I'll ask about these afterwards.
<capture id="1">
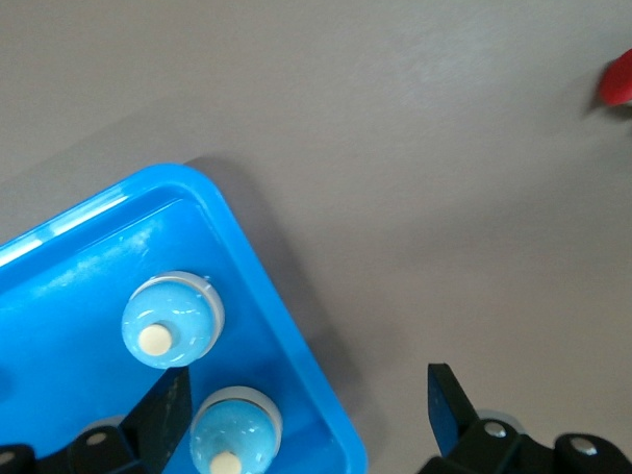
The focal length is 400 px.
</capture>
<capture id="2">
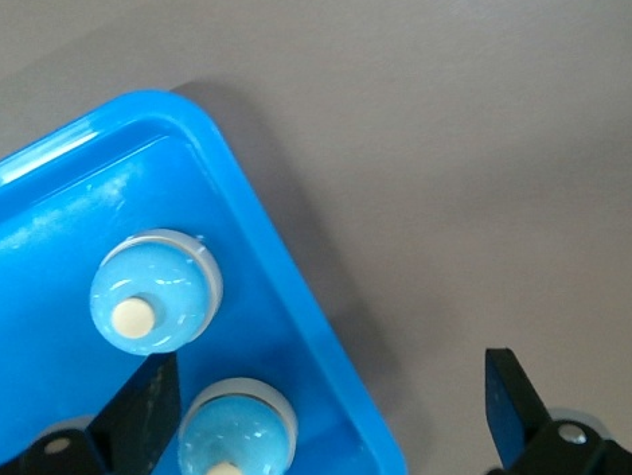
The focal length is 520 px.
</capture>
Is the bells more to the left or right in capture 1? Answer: left
